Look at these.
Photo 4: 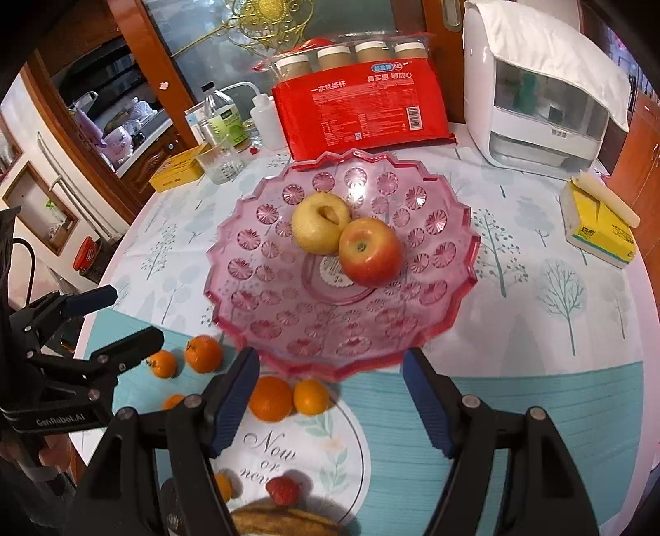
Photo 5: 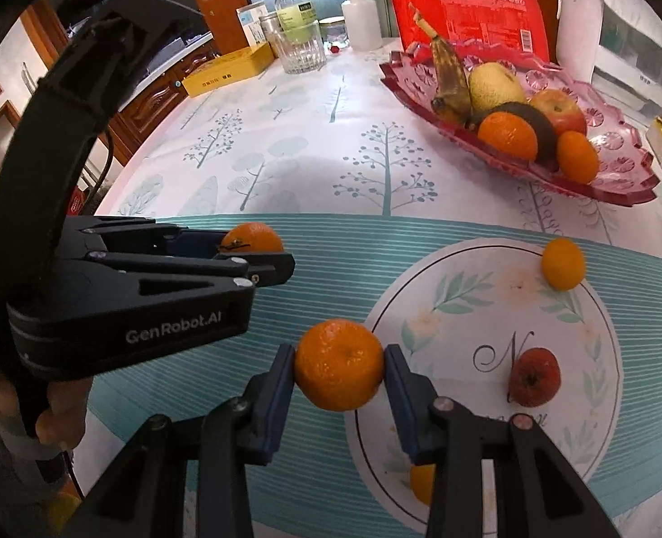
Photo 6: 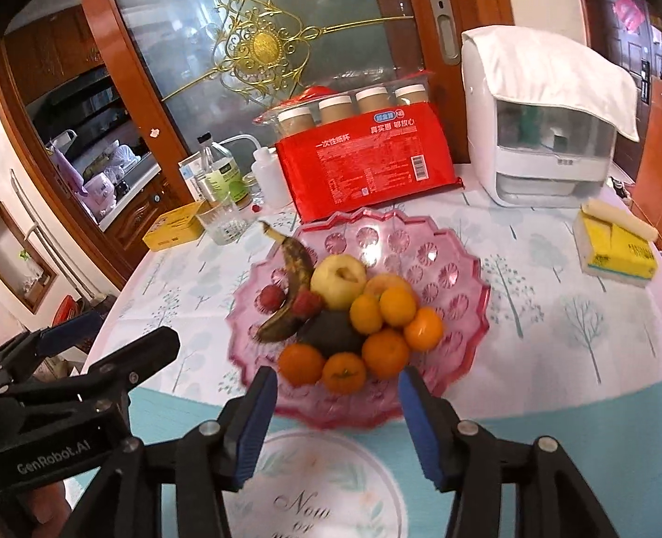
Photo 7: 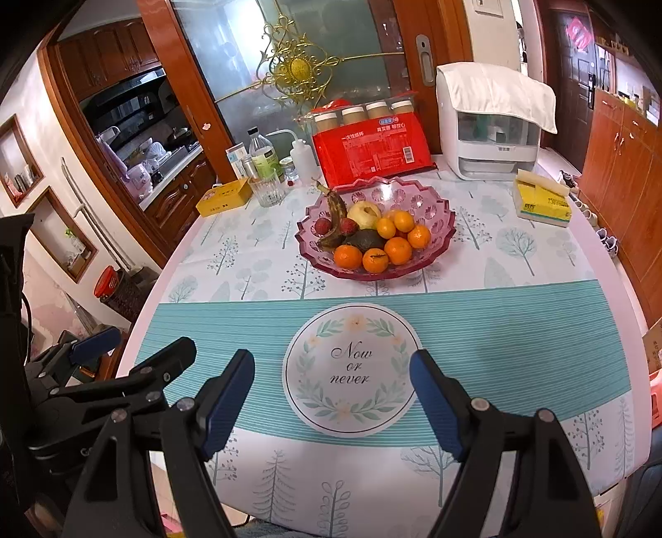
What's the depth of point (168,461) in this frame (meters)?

0.05 m

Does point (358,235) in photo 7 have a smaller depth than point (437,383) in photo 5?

no

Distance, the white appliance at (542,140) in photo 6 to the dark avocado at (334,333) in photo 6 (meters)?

0.41 m

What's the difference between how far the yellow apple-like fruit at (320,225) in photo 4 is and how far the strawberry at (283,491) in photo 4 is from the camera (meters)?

0.09 m

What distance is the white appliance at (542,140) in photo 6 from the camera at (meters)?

0.31 m

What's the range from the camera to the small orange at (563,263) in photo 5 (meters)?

0.13 m

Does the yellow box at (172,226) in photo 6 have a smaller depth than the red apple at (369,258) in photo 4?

no

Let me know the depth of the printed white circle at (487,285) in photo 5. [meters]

0.16 m

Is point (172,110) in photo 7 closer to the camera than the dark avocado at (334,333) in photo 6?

no

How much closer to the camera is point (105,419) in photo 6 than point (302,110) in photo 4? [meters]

0.27 m

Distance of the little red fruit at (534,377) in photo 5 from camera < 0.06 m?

no

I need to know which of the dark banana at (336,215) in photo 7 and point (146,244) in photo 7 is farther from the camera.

point (146,244) in photo 7

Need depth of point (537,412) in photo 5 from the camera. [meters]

0.12 m

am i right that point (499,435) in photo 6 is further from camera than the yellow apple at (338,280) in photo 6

no

